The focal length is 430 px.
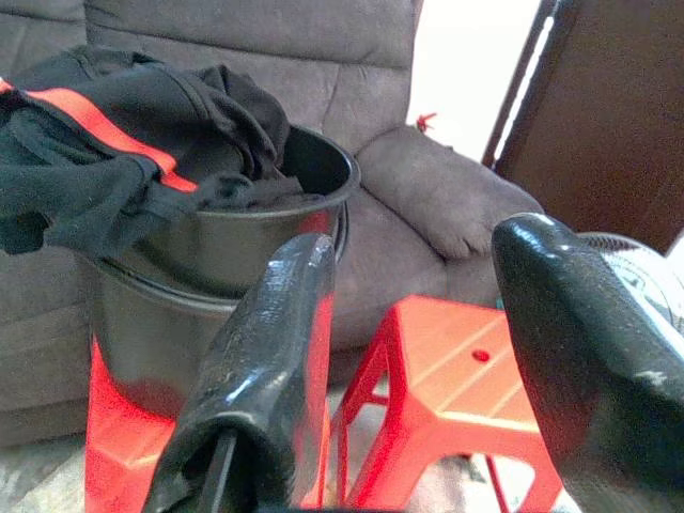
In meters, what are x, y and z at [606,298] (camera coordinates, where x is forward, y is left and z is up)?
(0.063, -0.039, -0.007)

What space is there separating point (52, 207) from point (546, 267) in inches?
11.04

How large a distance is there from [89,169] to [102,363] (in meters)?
0.350

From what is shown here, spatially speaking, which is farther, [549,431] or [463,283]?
[463,283]

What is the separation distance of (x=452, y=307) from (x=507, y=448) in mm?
257

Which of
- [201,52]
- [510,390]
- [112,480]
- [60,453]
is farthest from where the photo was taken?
[201,52]

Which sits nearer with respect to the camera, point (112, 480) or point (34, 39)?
point (112, 480)

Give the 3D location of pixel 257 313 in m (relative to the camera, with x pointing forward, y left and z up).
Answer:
(0.065, 0.013, -0.009)

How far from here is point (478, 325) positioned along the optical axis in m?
0.754

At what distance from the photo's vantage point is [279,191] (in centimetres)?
39.8

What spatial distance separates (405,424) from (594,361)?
1.898 ft

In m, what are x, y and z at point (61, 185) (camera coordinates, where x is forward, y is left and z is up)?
(0.251, 0.166, 0.039)

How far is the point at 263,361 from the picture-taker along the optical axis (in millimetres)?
57

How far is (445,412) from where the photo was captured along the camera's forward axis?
578 mm

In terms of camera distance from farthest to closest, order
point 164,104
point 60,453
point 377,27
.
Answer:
point 377,27 → point 60,453 → point 164,104

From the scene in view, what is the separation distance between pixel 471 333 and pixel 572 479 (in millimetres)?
694

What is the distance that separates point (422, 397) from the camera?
593mm

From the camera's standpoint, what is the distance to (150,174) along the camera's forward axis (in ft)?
0.881

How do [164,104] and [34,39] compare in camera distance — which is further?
[34,39]

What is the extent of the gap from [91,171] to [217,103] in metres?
0.128

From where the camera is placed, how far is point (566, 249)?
74 mm

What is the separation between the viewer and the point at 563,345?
68mm

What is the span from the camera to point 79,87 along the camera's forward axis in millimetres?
290
